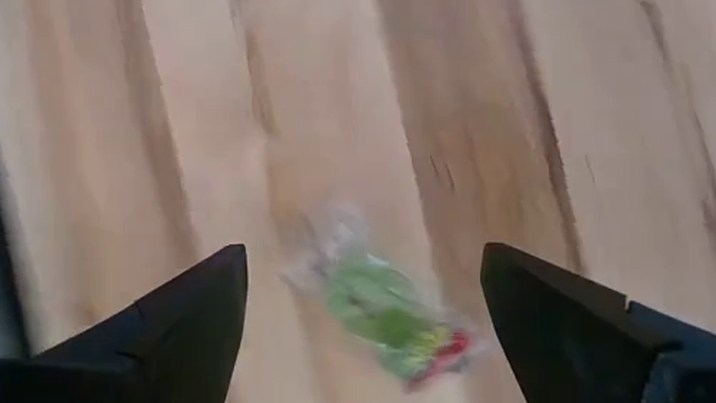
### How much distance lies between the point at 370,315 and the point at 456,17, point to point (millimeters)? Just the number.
106

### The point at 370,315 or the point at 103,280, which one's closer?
point at 370,315

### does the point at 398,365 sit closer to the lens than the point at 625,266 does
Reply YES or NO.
NO.

